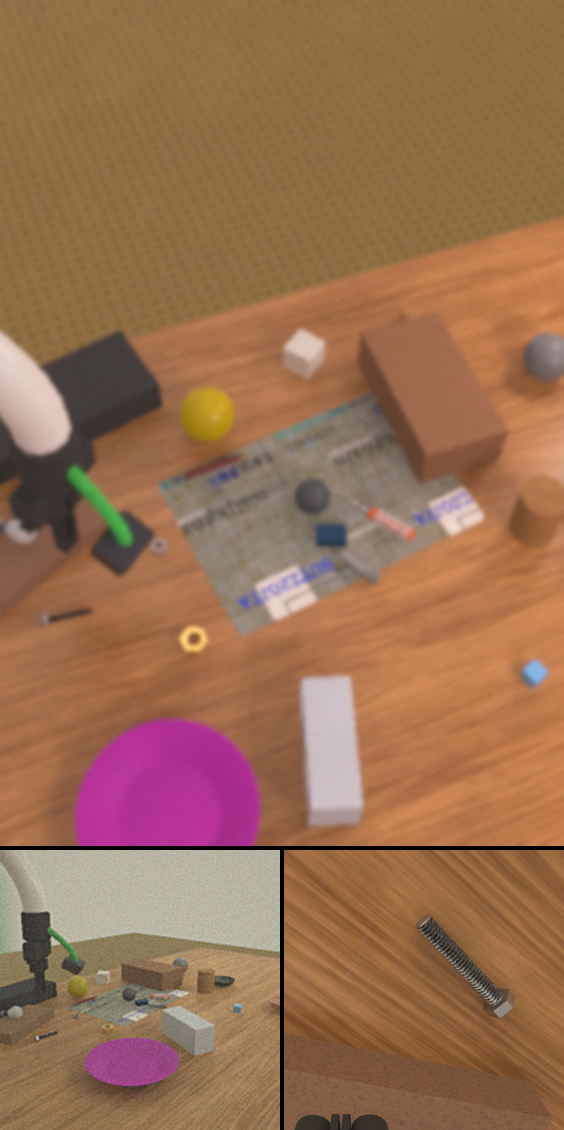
The actual distance between the bolt at (467,969) and the box at (306,1075) is close to 8 cm.
Along the camera's viewing axis, the box at (306,1075) is 15 cm out.
The estimated depth of the spot at pixel (530,1010) from the camera is 18 cm.
